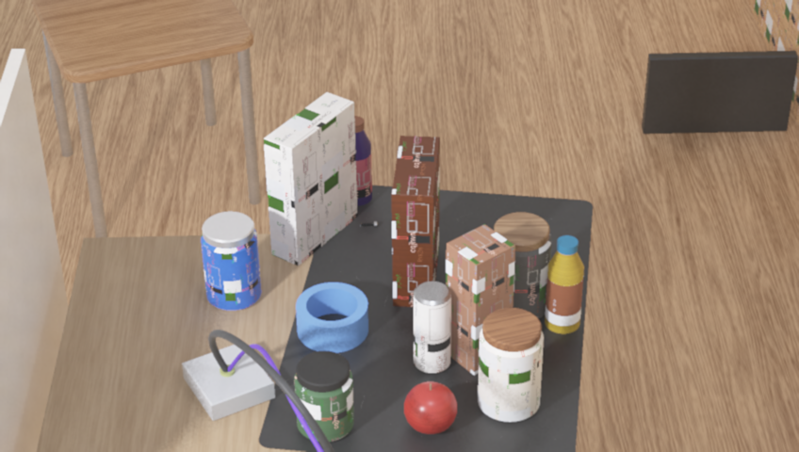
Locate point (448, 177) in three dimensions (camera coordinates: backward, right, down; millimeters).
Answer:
(-4039, 121, -121)

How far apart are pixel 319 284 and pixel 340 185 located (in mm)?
208

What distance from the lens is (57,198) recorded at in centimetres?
398.2

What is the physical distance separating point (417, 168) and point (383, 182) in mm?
1636

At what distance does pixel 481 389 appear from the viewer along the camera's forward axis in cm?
224.9

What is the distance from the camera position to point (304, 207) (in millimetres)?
2500

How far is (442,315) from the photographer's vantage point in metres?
2.273

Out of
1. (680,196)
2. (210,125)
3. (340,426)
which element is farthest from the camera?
(210,125)

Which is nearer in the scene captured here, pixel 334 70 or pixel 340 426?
pixel 340 426

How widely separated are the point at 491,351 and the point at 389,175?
6.203 feet

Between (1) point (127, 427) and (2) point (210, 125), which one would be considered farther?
(2) point (210, 125)

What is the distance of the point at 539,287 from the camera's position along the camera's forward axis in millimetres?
2387

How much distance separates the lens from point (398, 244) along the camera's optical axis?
2390 mm

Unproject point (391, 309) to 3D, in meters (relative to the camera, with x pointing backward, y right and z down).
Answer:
(-2.455, -0.012, 0.126)

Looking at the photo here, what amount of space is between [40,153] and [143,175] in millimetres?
1555

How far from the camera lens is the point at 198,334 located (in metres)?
2.412

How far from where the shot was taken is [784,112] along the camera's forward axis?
415.6cm

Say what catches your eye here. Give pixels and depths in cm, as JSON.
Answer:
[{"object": "box", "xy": [415, 216], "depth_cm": 235.7}]
